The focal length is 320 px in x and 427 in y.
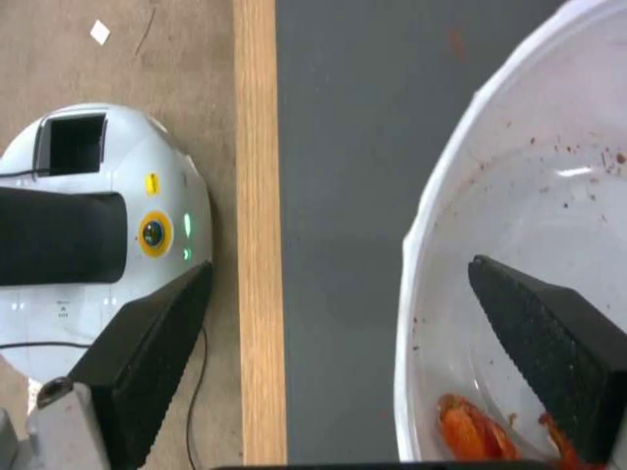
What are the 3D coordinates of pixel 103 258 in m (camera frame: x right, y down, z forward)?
(-0.508, 0.043, 0.755)

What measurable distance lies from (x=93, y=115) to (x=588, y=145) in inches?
40.07

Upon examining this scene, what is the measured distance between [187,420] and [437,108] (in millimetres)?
1058

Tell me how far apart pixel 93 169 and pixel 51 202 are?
0.432 ft

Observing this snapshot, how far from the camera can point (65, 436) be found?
0.206 ft

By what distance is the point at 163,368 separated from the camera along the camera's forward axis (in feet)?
0.295

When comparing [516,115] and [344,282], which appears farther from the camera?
[344,282]

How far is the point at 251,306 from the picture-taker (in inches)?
8.82

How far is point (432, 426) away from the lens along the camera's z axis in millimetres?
196

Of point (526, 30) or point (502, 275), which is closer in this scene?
point (502, 275)

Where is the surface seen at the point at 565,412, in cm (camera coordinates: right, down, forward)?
(6.4, 3.4, 8.0)

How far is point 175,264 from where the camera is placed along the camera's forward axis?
0.796m

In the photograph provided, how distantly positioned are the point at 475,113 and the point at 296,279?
13.6cm

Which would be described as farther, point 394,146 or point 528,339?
point 394,146

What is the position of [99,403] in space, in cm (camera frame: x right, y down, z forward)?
(-4.8, 2.8, 7.1)

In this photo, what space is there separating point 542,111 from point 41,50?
5.048 ft

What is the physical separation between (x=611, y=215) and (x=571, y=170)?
3.1 cm

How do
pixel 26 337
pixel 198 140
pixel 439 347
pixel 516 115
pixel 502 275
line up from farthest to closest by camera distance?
pixel 198 140, pixel 26 337, pixel 439 347, pixel 516 115, pixel 502 275

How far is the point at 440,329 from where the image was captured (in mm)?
207

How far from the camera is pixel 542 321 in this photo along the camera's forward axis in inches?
3.37

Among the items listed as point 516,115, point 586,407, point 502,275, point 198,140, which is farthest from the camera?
point 198,140

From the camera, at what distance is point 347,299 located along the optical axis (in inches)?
8.48

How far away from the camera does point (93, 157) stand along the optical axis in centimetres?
83.3
